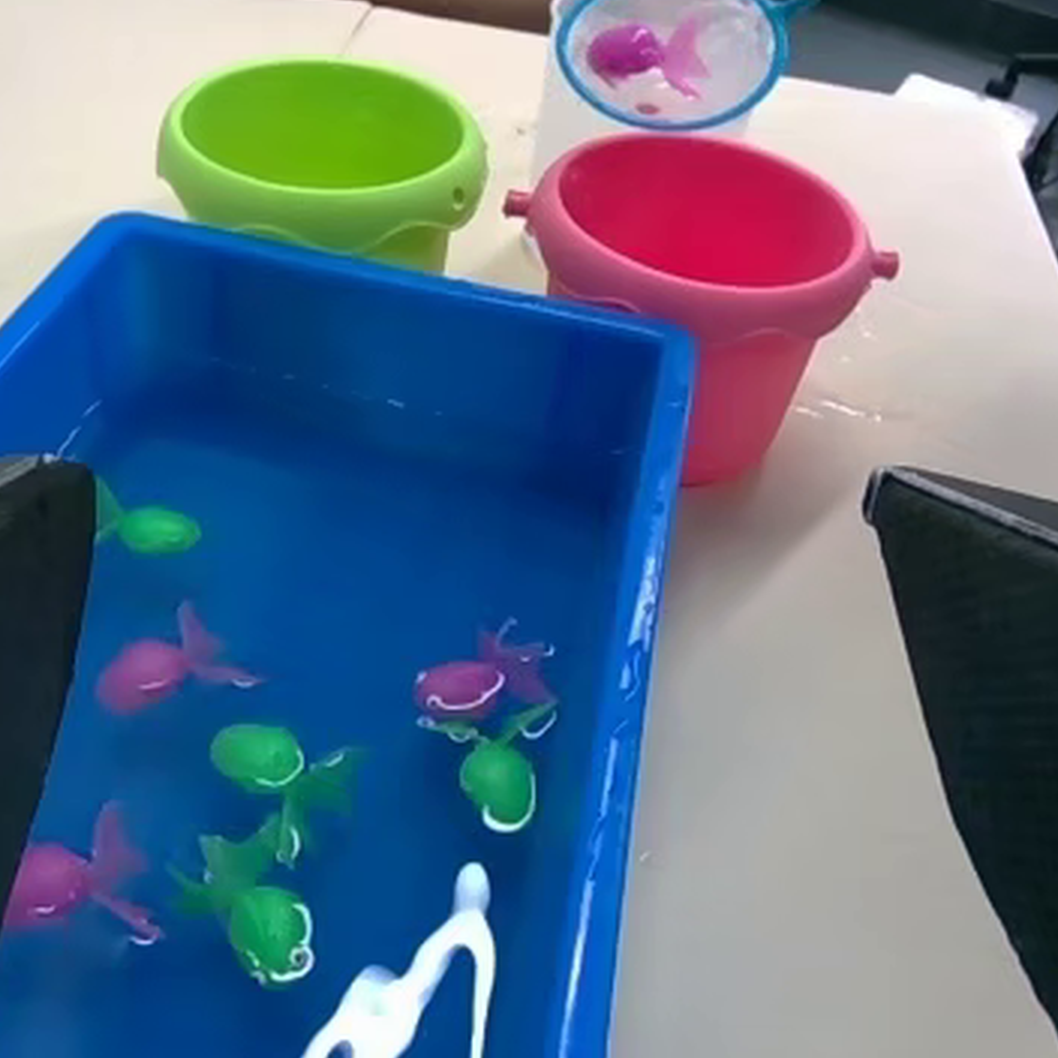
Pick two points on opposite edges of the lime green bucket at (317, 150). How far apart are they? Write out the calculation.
Actual span ≈ 11.5 cm
Opposite edges: (168, 119), (482, 185)
Span in pixels = √((482 - 168)² + (185 - 119)²) = 321 px
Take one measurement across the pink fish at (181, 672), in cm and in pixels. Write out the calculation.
Actual span ≈ 3.2 cm
Opposite edges: (128, 713), (221, 642)
Span in pixels = √((221 - 128)² + (713 - 642)²) = 117 px
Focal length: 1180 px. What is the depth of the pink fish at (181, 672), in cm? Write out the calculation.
Depth = focal length × actual span / span in pixels = 1180 × 3.2 / 117 = 32.3 cm
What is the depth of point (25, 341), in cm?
32.5
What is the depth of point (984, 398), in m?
0.485
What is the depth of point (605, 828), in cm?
22.3
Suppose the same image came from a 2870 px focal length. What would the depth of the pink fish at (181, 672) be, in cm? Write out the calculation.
Depth = focal length × actual span / span in pixels = 2870 × 3.2 / 117 = 78.5 cm
